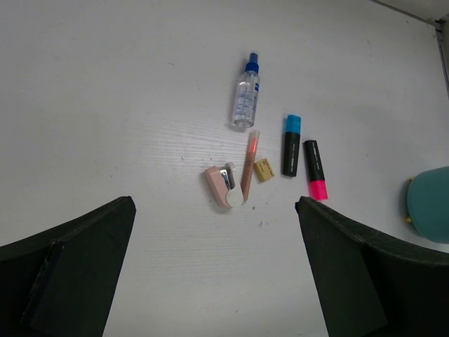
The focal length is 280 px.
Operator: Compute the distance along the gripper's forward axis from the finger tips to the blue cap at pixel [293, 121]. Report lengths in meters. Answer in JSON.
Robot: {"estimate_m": 0.275}
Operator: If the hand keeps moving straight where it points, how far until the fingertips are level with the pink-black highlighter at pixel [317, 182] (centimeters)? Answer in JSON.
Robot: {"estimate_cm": 19.4}
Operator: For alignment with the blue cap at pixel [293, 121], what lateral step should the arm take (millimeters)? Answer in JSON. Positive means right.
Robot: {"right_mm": 120}
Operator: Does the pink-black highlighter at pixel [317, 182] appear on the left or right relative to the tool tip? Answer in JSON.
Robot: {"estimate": "right"}
